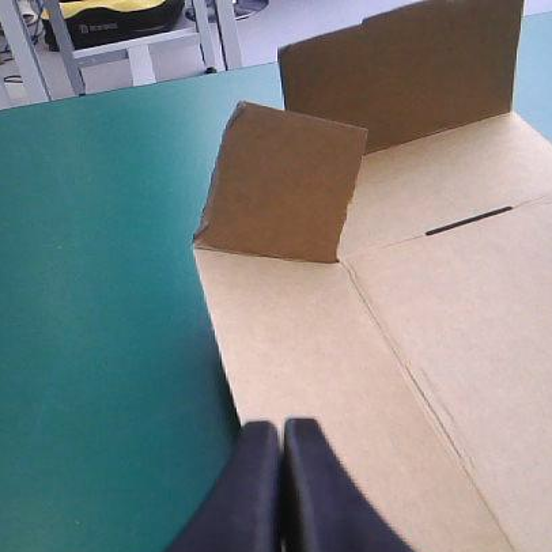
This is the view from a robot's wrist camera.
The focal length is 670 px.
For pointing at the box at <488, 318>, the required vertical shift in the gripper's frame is down.
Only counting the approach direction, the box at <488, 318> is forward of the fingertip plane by 23.7 centimeters.
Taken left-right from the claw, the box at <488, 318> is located 11.7 centimeters to the right.
